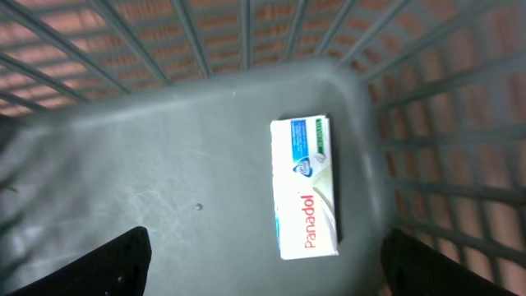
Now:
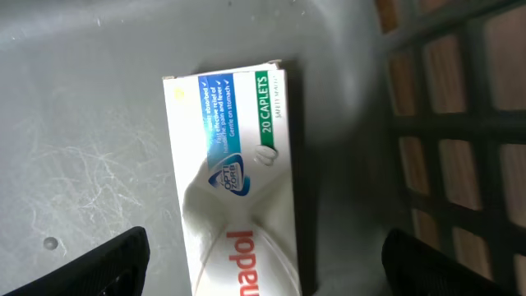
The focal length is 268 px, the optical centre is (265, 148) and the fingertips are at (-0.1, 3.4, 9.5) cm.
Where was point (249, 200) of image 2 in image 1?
[312, 179]
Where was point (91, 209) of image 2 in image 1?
[221, 189]
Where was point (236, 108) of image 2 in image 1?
[306, 135]
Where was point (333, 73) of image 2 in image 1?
[347, 120]
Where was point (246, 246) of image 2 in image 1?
[310, 203]
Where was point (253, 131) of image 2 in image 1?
[314, 146]
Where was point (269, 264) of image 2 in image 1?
[321, 213]
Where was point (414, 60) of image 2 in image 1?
[385, 116]
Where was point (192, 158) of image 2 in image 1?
[284, 158]
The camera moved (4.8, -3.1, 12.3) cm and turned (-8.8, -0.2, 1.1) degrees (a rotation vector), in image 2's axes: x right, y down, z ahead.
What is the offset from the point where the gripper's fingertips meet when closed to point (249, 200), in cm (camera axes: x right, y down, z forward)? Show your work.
Same point in image 1: (312, 179)
Lens distortion: small
With the camera's turn undone = (312, 179) rotated by (8.8, 0.2, -1.1) degrees = (313, 137)
Disparity in x = 313 - 249 = 64 px
Pixels from centre = 313 - 265 = 48 px
Depth = (focal length * move right - pixels from centre * move ahead) / disparity = (268 * 4.8 - 48 * 12.3) / 64 = (1286.4 - 590.4) / 64 = 696 / 64 = 10.9 cm
Right of the camera = (x - centre x) * depth / focal length = (249 - 265) * 10.9 / 268 = -0.7 cm
Down from the camera = (y - centre y) * depth / focal length = (200 - 148) * 10.9 / 268 = 2.1 cm
Offset = (right, down, depth) - fingertips = (-0.7, 2.1, 10.9) - (-0.1, 3.4, 9.5) = (-0.6, -1.3, 1.4) cm
Would the fingertips close on that exact spot? no
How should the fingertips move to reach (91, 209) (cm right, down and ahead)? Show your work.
Same point in image 1: (221, 189)
Lens distortion: small
With the camera's turn undone = (221, 189) rotated by (8.8, 0.2, -1.1) degrees = (223, 148)
Disparity in x = 223 - 91 = 132 px
Pixels from centre = 223 - 265 = -42 px
Depth = (focal length * move right - pixels from centre * move ahead) / disparity = (268 * 4.8 - (-42) * 12.3) / 132 = (1286.4 - (-516.6)) / 132 = 1803 / 132 = 13.7 cm
Right of the camera = (x - centre x) * depth / focal length = (91 - 265) * 13.7 / 268 = -8.9 cm
Down from the camera = (y - centre y) * depth / focal length = (209 - 148) * 13.7 / 268 = 3.1 cm
Offset = (right, down, depth) - fingertips = (-8.9, 3.1, 13.7) - (-0.1, 3.4, 9.5) = (-8.8, -0.3, 4.2) cm
Would the fingertips close on that exact spot? no
